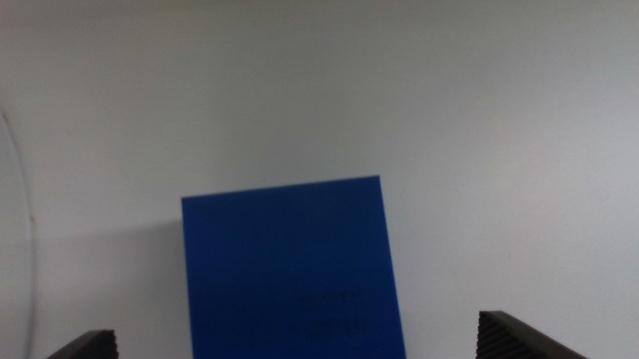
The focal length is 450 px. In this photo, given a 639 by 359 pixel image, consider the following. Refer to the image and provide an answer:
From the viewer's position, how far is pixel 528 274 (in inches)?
5.94

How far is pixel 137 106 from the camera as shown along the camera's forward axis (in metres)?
0.164

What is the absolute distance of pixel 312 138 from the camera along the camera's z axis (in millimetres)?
160

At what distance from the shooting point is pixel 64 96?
165 mm

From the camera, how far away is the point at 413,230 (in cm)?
15.3

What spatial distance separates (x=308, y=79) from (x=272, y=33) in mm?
22

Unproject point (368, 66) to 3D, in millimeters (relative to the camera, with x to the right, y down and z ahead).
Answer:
(16, -42, 163)

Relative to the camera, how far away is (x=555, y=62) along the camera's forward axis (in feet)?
0.534

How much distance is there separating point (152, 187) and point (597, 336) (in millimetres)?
159

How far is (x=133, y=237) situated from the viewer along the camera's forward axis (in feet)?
0.518

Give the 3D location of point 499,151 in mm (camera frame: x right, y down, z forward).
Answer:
(61, -11, 157)

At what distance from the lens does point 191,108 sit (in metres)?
0.163

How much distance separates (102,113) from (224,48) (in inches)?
1.96

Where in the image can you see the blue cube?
(292, 269)

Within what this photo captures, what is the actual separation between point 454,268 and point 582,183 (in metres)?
0.052
